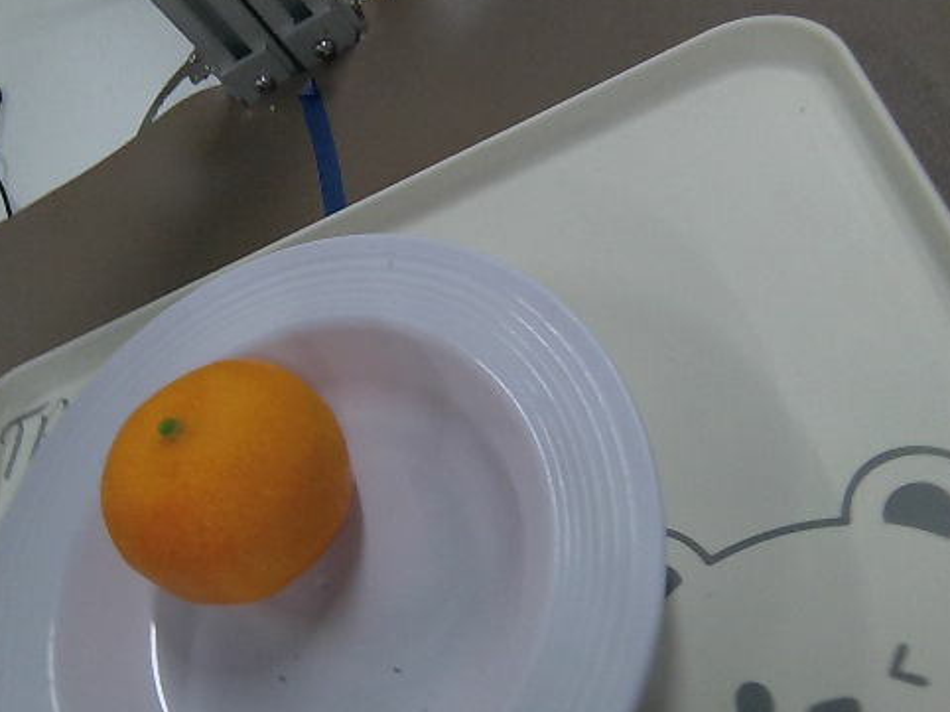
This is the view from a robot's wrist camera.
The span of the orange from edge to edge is 0.07 meters.
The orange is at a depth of 0.23 meters.
